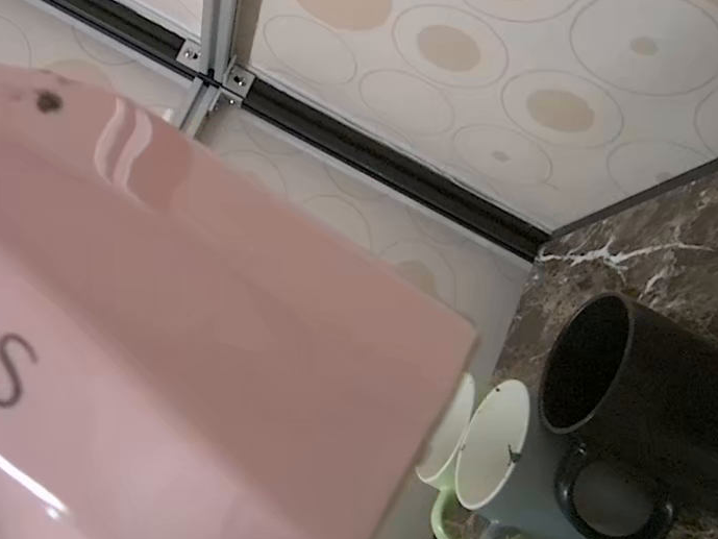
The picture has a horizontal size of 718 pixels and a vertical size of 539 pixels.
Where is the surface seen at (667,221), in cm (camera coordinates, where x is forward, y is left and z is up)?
(59.7, -23.6, 3.6)

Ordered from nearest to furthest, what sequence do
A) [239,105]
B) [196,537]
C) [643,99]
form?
1. [196,537]
2. [643,99]
3. [239,105]

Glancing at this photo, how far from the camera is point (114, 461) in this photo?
0.089 meters

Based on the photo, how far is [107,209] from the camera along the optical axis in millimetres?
103

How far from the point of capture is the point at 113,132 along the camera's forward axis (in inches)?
4.44

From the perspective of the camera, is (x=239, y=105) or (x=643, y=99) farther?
(x=239, y=105)

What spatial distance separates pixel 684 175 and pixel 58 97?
2.025 ft

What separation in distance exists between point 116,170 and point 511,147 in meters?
0.655

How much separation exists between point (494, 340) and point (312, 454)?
0.778m

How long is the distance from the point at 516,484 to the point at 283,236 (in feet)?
1.155

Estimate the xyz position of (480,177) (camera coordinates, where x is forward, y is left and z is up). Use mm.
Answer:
(802, -127, 95)

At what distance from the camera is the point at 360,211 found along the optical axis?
2.750 feet

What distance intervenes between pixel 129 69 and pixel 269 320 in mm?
760

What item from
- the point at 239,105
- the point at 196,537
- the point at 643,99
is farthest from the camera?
the point at 239,105

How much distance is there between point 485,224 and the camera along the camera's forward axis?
2.763ft

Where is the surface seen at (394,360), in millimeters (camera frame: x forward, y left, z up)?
(99, -4, -12)

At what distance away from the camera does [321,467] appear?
90 mm

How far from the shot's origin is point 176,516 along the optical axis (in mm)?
87

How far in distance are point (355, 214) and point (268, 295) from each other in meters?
0.739

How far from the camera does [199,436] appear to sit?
88 mm

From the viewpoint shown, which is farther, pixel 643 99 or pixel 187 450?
pixel 643 99

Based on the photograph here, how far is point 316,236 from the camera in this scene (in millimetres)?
109
